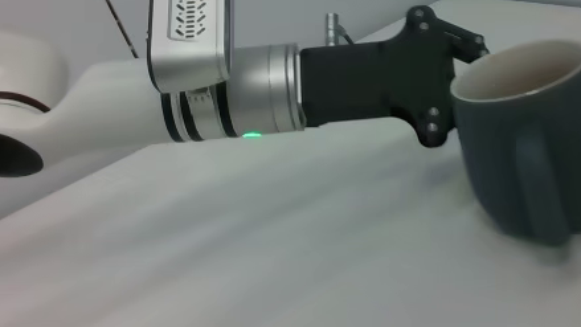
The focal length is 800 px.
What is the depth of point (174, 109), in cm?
48.2
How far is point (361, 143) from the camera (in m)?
0.657
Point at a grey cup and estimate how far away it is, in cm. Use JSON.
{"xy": [545, 139], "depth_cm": 41.4}
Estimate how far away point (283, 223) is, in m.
0.576
